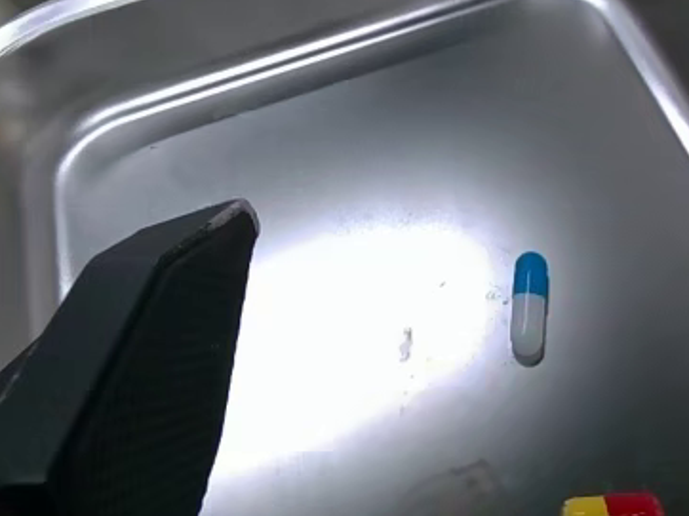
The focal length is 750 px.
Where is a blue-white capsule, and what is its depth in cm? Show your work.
Location: (528, 318)
Edges: (525, 364), (532, 252)
Apparent size = √((532 − 525)² + (364 − 252)²) = 112 px
Actual size ≈ 2.6 cm
Depth = focal length × actual size ÷ apparent size = 750 × 2.6 ÷ 112 = 17.4 cm
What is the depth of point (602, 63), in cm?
21.1
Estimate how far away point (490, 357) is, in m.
0.17
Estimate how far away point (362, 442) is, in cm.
16.1
